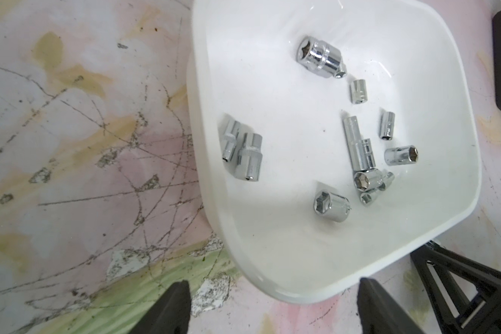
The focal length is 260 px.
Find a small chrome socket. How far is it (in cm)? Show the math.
Location: (333, 207)
Endpoints: (314, 200), (349, 212)
Span in pixels = √((349 - 314)² + (212 - 200)²) = 37 px
Real span ≈ 3.0 cm
Distance = focal length · real span / span in pixels = 260 · 3.0 / 37 = 21.1 cm
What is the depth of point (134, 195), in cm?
14.5
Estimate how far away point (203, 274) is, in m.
0.158
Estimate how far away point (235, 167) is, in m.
0.174
